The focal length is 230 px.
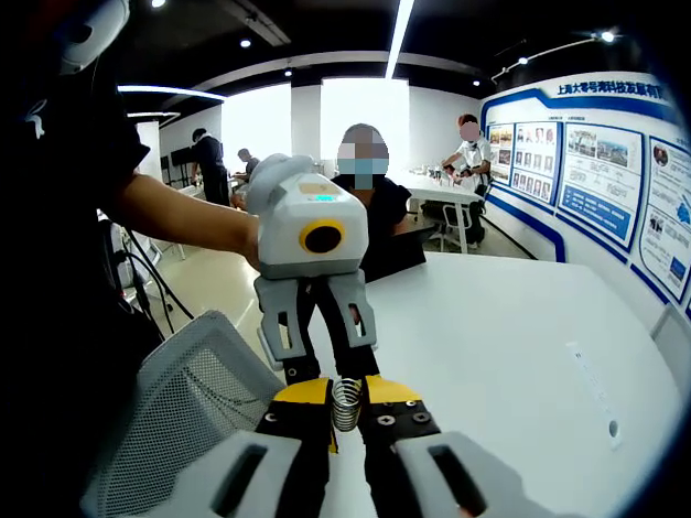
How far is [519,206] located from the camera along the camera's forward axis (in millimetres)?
2627

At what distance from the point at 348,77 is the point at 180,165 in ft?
14.164

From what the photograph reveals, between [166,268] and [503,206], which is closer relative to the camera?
[166,268]

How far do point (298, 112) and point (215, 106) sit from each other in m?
2.127

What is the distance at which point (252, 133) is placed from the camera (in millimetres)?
4153

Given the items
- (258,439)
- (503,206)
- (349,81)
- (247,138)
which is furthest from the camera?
(247,138)

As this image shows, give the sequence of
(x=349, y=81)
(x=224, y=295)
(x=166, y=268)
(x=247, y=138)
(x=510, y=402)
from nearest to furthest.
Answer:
(x=510, y=402)
(x=224, y=295)
(x=166, y=268)
(x=349, y=81)
(x=247, y=138)

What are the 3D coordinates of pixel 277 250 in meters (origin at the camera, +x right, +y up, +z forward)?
(-0.043, 0.005, 0.143)

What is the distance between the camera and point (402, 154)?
4.029 meters

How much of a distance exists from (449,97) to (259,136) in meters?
3.914

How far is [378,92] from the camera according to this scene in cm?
357.4

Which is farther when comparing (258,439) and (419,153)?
(419,153)

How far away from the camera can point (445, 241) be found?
8.333 ft

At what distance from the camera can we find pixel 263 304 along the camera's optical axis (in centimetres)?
15.4

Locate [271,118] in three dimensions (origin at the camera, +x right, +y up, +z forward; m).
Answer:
(-1.519, 2.906, 3.994)

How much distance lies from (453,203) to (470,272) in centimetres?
173.7

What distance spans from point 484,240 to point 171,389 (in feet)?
11.488

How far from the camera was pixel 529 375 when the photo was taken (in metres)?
0.278

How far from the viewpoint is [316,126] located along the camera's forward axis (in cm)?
398.7

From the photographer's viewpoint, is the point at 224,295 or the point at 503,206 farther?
the point at 503,206

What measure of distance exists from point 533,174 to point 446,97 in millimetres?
2423

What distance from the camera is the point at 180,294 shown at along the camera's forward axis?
70.79 inches

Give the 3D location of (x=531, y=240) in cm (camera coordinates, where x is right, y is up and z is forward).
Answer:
(247.2, 27.6, 236.6)
